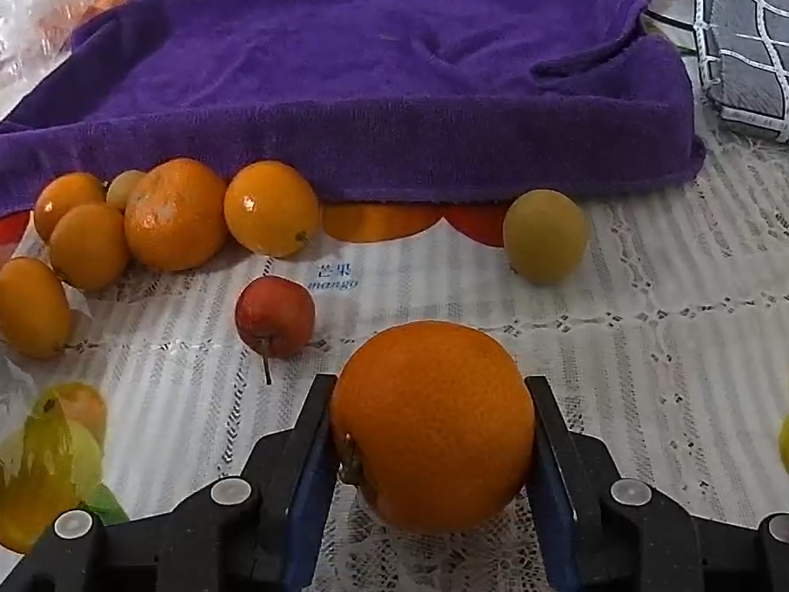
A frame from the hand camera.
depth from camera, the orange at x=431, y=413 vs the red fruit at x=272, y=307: closer
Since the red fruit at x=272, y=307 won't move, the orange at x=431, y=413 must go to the left in the image to meet it.
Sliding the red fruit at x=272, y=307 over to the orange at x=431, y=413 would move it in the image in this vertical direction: down.
